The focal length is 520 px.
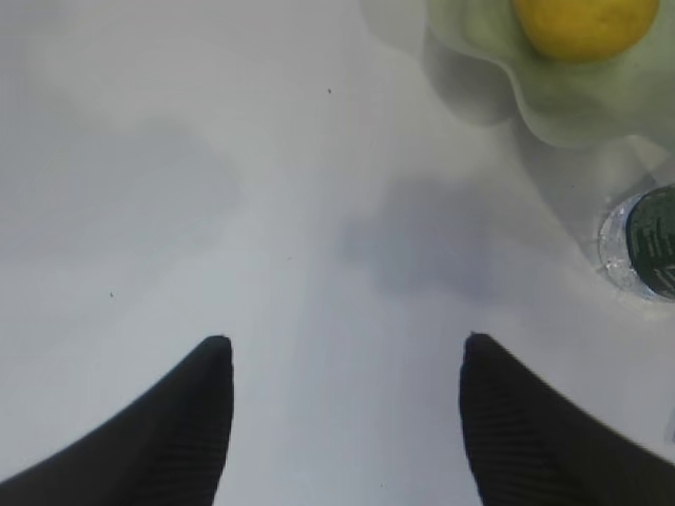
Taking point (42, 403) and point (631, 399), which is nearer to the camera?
point (42, 403)

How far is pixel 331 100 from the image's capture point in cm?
27.2

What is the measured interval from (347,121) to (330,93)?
0.018 m

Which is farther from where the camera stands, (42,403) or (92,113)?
(92,113)

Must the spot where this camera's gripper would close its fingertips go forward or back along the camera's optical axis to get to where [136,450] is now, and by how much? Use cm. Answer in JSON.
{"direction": "back", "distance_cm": 4.7}

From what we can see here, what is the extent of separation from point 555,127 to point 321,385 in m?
0.163

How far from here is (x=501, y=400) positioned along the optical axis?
3.73 inches

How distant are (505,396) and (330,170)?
0.189 m

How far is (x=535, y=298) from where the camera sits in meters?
0.267

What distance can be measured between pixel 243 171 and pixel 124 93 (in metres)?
0.071

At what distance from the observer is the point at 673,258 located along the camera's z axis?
0.723ft

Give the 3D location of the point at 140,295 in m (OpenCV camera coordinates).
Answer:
(-0.094, 0.029, 0.250)

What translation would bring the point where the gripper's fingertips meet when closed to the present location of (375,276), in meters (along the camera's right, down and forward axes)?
(0.017, -0.011, 0.141)

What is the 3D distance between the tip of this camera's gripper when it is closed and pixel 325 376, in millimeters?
137

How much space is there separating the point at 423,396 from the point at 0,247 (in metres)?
0.215

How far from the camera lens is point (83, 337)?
24.5 cm

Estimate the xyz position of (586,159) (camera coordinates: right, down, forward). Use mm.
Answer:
(133, -41, 280)

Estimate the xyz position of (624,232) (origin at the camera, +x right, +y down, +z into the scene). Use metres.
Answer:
(0.137, -0.002, 0.249)

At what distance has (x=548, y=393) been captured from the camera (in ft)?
0.300

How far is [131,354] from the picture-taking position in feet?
0.808

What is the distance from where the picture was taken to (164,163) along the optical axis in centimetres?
26.0

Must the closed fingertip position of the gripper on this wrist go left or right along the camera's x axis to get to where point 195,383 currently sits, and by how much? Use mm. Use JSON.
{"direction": "left", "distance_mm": 28}

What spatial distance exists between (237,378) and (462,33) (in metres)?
0.214

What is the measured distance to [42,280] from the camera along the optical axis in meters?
0.247
